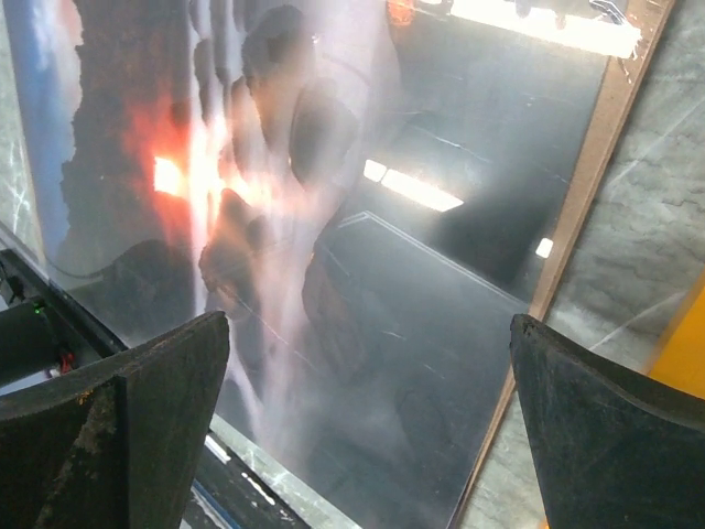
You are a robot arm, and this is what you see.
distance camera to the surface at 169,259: 30.7 cm
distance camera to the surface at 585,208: 14.7 cm
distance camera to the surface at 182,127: 25.9 cm
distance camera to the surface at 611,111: 13.4 cm
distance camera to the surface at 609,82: 13.2 cm
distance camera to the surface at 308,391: 25.7 cm
